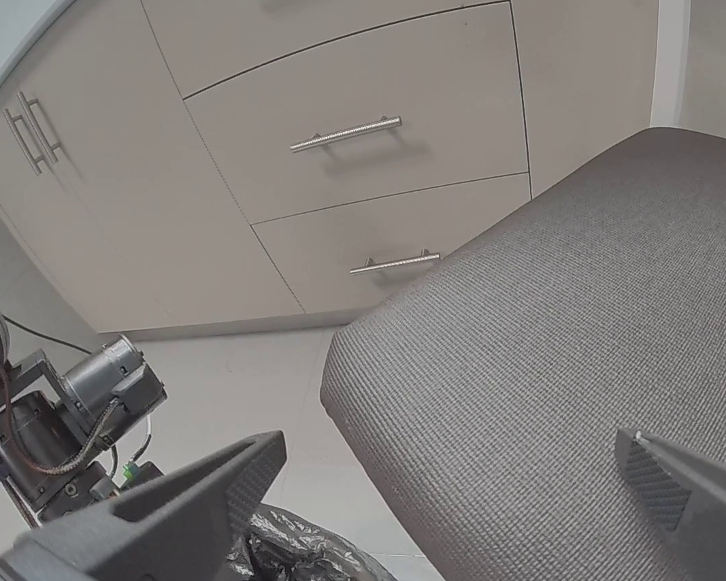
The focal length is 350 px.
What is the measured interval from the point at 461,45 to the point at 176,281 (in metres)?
0.704

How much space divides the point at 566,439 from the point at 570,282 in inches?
2.86

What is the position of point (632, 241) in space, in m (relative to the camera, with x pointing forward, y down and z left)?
(0.138, -0.022, -0.131)

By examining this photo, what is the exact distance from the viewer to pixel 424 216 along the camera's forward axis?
0.515 meters

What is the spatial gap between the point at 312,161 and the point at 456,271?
37.7 centimetres

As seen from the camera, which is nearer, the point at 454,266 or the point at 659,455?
the point at 659,455

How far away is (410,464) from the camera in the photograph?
11.3 centimetres

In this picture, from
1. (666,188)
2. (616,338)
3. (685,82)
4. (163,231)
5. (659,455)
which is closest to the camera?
(659,455)

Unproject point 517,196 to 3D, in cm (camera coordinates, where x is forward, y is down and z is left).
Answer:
(45.7, -13.4, -21.8)

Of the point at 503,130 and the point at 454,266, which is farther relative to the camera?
the point at 503,130

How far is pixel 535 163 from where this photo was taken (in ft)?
1.363

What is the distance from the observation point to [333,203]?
20.85 inches

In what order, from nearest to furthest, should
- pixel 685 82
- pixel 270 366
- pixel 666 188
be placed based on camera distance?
pixel 666 188, pixel 685 82, pixel 270 366

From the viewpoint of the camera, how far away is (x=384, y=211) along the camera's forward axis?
1.712ft

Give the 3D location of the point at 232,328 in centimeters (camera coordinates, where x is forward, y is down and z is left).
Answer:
(94.4, 10.2, 35.1)

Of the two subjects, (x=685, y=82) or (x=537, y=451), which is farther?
(x=685, y=82)

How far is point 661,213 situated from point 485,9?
0.312 meters

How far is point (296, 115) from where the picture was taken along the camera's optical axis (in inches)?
17.29

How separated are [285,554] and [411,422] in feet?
0.842

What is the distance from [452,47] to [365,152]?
178 mm

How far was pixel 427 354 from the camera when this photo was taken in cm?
14.0

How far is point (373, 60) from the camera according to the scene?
36.9 centimetres

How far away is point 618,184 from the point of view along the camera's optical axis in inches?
6.95
